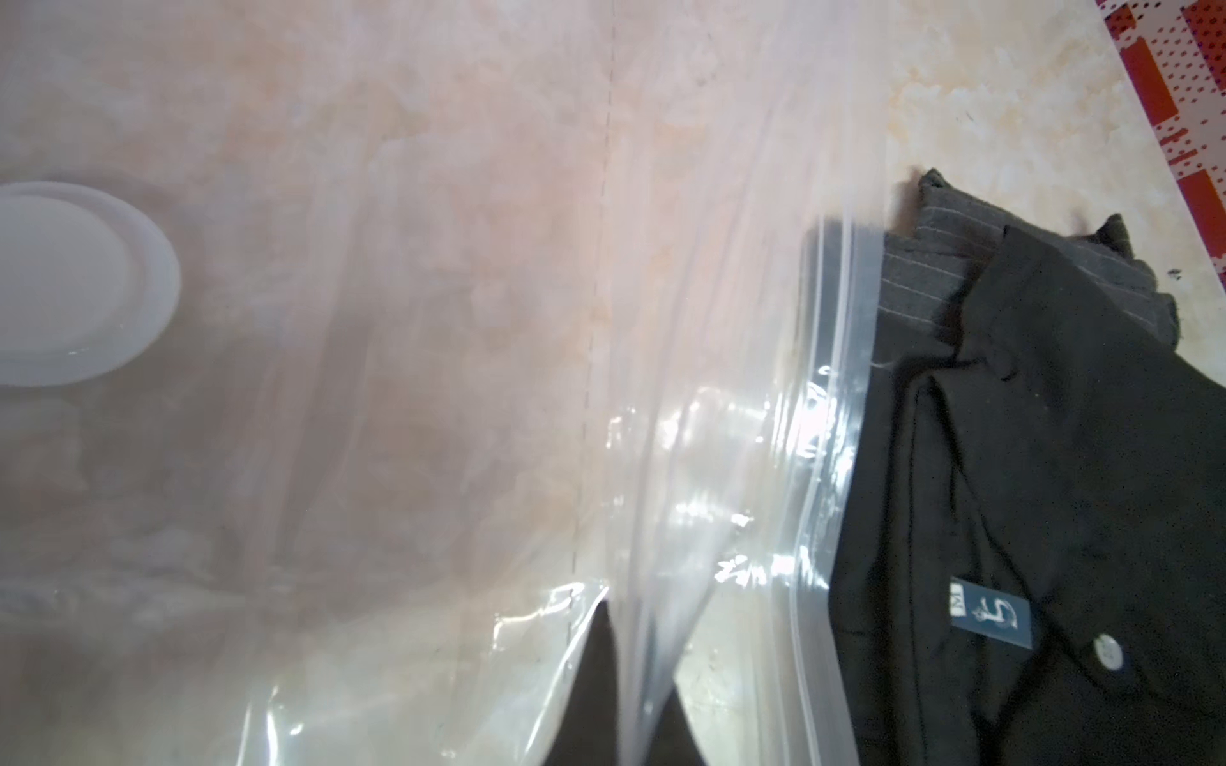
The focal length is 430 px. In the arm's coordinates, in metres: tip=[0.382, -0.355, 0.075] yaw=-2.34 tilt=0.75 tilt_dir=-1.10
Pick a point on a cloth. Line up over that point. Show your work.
Cloth: pixel (1053, 493)
Spot straight below the gripper: (567, 570)
Gap right in the image ~ 0.207 m
Gap up in the image ~ 0.024 m
Image right, in the arm's axes = (cos(yaw), sin(yaw)) = (cos(-2.34), sin(-2.34)) = (-0.696, -0.718)
Image up, in the arm's axes = (-sin(yaw), cos(yaw)) = (0.718, -0.696)
Move = gap right * image right + gap up * image up = 0.207 * (-0.696, -0.718) + 0.024 * (0.718, -0.696) = (-0.127, -0.165) m
Goal = tip + move = (0.382, -0.355) + (-0.127, -0.165) = (0.255, -0.520) m
Length of the move = sqrt((-0.127)**2 + (-0.165)**2) = 0.208 m
Lined up already (within 0.02 m)? 0.208 >= 0.02, so no
